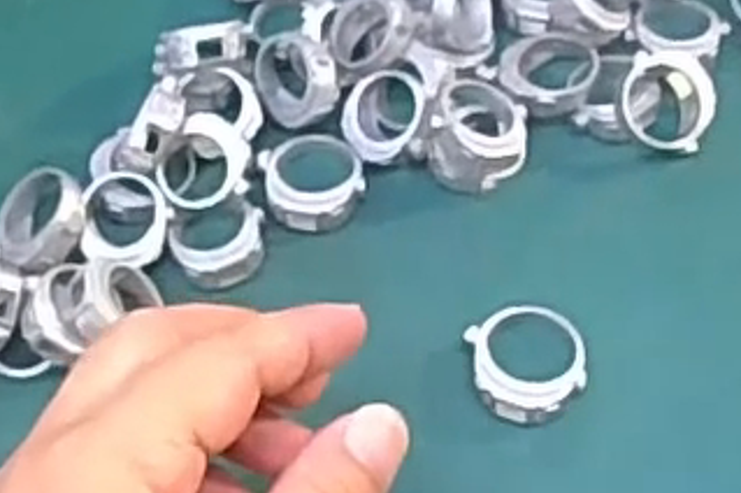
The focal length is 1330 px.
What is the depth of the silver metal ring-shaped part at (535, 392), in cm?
33.2
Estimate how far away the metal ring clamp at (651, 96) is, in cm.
36.6
